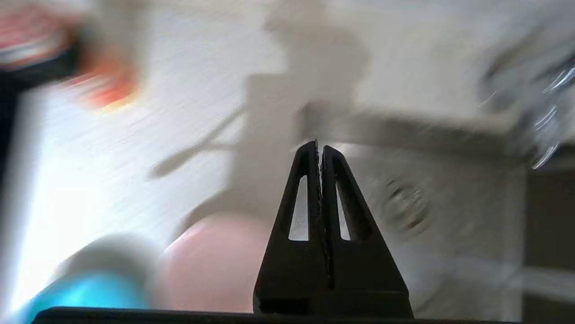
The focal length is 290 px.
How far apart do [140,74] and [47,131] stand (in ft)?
0.347

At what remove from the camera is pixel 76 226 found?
0.933 feet

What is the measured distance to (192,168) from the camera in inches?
12.21

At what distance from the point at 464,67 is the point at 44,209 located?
51.1 centimetres

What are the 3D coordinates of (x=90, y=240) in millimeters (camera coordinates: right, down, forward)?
(-195, 74, 285)

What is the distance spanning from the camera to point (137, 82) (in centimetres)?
30.9

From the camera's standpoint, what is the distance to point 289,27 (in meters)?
0.344

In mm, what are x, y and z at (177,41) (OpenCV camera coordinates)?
(-123, -137, 321)

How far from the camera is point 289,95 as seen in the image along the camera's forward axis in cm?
33.7

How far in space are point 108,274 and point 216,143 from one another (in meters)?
0.167

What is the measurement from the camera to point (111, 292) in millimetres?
280

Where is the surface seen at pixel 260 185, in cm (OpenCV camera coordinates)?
(-3.1, 2.1, 32.1)

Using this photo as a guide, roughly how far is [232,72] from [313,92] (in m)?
0.095

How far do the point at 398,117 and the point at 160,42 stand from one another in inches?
11.41

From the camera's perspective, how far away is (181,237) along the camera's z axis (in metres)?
0.299

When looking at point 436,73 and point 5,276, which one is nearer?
point 5,276

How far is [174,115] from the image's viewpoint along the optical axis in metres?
0.312

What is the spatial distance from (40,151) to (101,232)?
100 millimetres

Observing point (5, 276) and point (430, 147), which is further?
point (430, 147)

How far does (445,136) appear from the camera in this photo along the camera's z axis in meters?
0.376
